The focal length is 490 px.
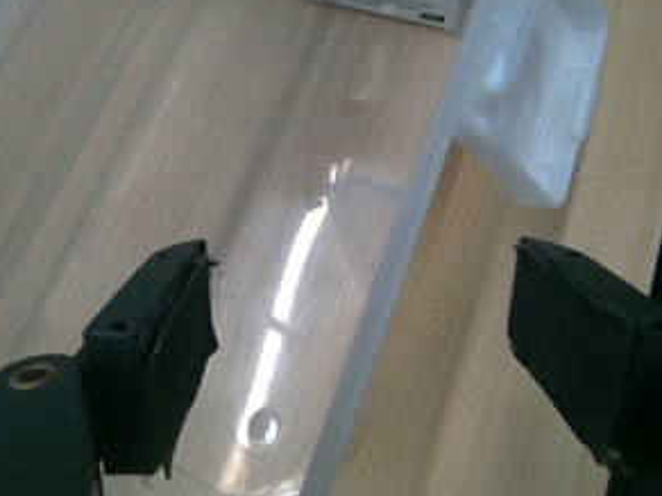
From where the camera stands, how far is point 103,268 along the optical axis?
21.0cm

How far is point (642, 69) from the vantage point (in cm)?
21.0

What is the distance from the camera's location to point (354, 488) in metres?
0.18

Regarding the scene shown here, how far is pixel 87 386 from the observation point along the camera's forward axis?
6.7cm

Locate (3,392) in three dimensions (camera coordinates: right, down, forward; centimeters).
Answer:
(-4.2, 1.9, 6.1)

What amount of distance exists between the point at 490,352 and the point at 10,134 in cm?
24.5

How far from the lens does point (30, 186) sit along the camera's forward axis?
0.23 m

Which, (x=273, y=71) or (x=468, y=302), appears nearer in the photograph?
(x=468, y=302)

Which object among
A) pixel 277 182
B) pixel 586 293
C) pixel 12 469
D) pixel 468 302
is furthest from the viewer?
pixel 277 182

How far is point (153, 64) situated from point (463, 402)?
8.19 inches

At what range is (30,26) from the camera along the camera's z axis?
0.833 feet

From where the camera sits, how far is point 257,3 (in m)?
0.24

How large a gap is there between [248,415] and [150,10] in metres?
0.21

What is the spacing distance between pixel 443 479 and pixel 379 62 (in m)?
0.17

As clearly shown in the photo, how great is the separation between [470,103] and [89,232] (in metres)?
0.17

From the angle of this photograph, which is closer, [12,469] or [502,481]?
[12,469]

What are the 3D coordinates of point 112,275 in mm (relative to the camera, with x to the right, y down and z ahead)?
(-95, 12, 209)

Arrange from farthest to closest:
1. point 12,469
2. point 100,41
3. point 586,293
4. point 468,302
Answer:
point 100,41, point 468,302, point 586,293, point 12,469

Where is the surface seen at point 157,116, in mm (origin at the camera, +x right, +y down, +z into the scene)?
(-83, -63, 229)

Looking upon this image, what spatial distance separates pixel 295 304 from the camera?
0.648ft

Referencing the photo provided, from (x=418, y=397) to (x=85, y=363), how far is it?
13.8 cm

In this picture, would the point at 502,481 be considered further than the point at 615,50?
No

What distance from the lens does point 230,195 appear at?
0.21m
